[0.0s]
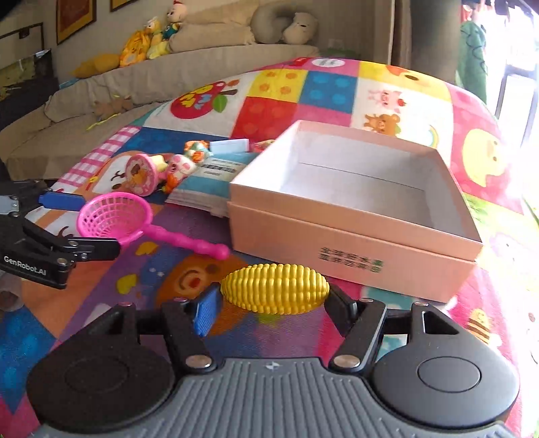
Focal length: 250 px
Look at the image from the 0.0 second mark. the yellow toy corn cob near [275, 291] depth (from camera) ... 11.4 centimeters.
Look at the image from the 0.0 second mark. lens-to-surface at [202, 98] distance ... 43.6 centimeters.
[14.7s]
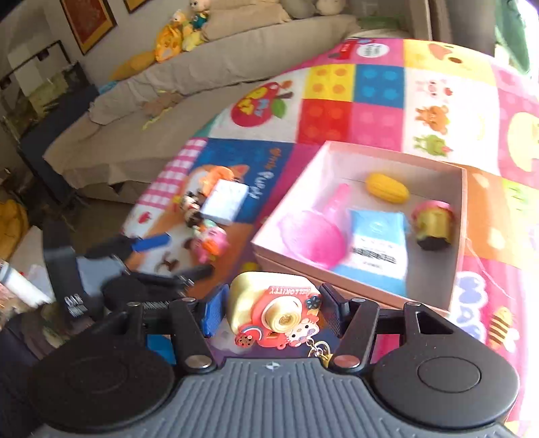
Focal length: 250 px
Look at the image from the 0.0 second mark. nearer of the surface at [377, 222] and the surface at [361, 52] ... The surface at [377, 222].
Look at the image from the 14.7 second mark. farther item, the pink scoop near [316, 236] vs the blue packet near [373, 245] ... The pink scoop.
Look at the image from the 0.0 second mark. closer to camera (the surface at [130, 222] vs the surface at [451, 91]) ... The surface at [130, 222].
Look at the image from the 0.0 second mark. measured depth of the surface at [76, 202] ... 20.9 centimeters.
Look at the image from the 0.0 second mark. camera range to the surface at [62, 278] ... 11.9 centimeters.
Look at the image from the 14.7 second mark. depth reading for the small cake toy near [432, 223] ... 23.7 centimeters.
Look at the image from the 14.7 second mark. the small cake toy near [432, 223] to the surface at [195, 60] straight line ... 140.8 centimeters.
